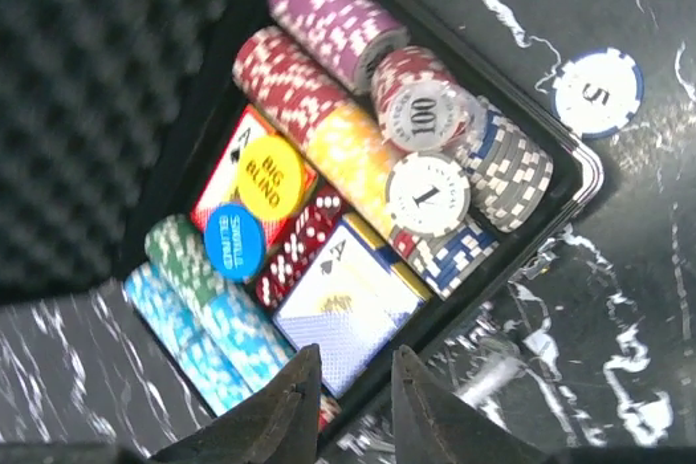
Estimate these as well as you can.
What's the distance between the gripper's fingertips and the blue chip at [233, 236]?
Looks like 20.9 cm.

